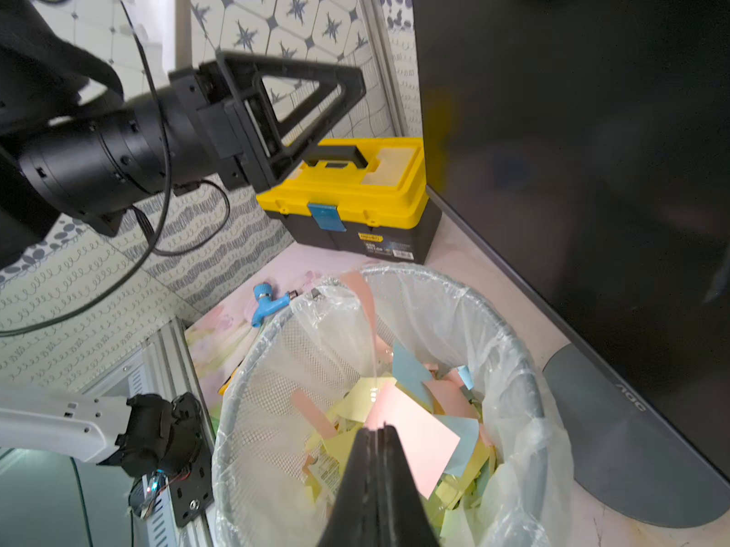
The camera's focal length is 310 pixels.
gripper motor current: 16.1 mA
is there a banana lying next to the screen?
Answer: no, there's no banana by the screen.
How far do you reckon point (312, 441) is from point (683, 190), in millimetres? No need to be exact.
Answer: 333 mm
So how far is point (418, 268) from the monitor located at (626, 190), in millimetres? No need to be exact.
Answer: 149 mm
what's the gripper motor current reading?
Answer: the gripper motor current is 16.1 mA.
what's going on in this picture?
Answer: a gripper is pointing into a lined bin holding colorful paper pieces, with a dark monitor, a yellow and black toolbox and other robot parts around it.
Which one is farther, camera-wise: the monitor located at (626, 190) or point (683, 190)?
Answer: The monitor located at (626, 190)
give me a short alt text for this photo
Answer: a robot's view into a lined wastebasket of colored paper scraps on a cluttered table.
